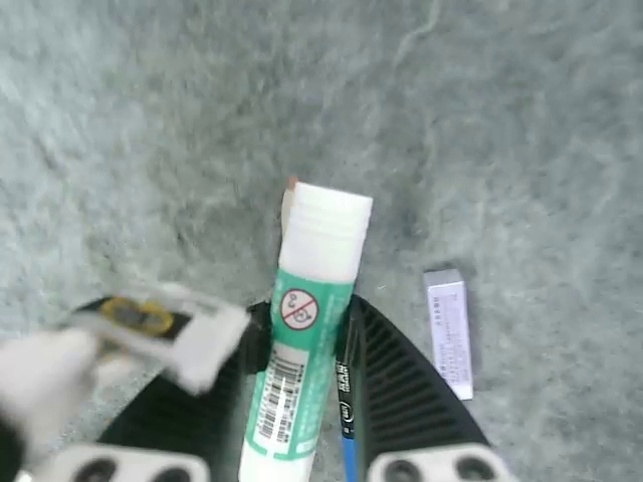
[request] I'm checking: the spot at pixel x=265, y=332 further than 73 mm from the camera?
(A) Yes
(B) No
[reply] A
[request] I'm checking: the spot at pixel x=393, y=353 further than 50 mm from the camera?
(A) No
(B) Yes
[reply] B
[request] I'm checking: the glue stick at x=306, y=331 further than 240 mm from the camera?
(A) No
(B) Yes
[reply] A
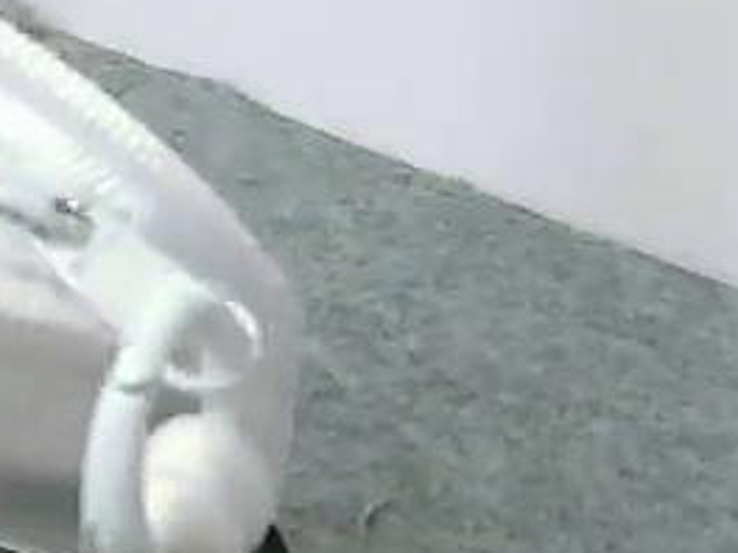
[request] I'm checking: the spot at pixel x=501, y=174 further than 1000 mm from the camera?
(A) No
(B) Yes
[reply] A
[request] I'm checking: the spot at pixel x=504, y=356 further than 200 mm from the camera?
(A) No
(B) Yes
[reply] B
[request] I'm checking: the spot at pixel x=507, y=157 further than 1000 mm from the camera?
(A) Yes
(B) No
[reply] B
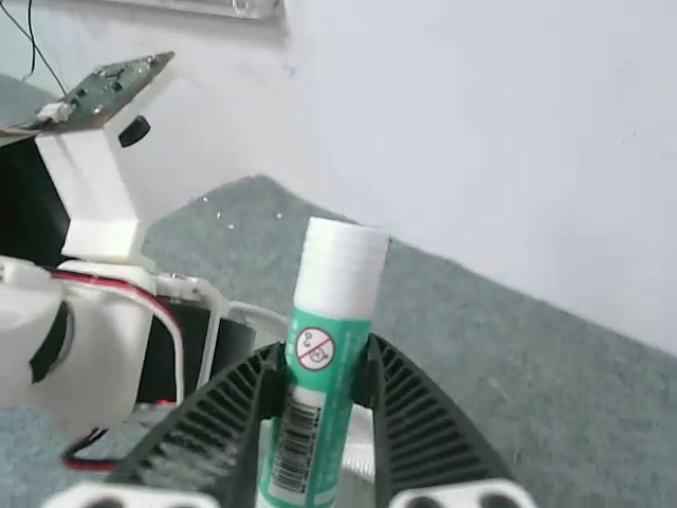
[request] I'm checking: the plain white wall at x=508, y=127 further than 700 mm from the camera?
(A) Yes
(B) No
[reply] B
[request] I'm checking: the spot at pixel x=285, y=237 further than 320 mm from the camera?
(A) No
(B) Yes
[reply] B
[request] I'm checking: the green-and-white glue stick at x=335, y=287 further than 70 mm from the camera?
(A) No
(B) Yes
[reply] B
